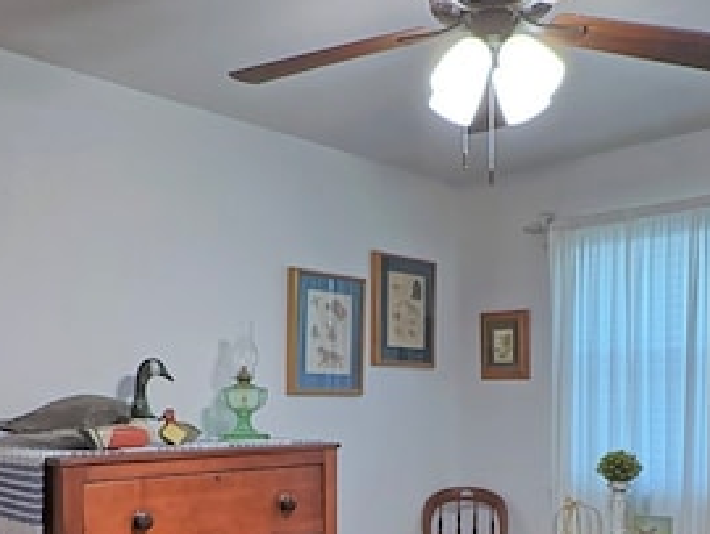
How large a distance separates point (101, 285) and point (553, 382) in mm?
2167

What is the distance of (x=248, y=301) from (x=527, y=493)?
1744mm

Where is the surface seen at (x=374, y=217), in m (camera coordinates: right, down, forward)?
(0.10, -0.22, 4.25)

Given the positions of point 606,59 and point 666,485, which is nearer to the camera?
point 606,59

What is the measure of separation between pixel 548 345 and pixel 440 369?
1.98 ft

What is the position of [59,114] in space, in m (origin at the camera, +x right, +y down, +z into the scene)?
(-1.03, -0.51, 3.13)

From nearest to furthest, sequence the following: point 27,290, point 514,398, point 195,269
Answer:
point 27,290 < point 195,269 < point 514,398

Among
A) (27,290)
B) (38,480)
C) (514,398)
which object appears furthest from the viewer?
(514,398)

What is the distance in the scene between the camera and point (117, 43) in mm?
2930

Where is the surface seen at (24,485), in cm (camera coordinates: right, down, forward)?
(-98, 65, 248)

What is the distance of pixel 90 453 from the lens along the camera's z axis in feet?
8.14

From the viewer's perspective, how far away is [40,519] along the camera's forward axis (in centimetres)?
239

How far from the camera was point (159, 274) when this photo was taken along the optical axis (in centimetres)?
335

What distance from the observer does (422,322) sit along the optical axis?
4.41m

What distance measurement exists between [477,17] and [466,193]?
2719 millimetres

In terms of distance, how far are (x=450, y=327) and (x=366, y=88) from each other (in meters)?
1.70

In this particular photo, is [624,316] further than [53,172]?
Yes

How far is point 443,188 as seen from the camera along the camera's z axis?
4.65m

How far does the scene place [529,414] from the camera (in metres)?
4.24

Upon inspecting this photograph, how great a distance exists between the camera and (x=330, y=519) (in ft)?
10.1

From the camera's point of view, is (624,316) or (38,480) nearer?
(38,480)

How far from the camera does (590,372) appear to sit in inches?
156

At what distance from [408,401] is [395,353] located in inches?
10.3
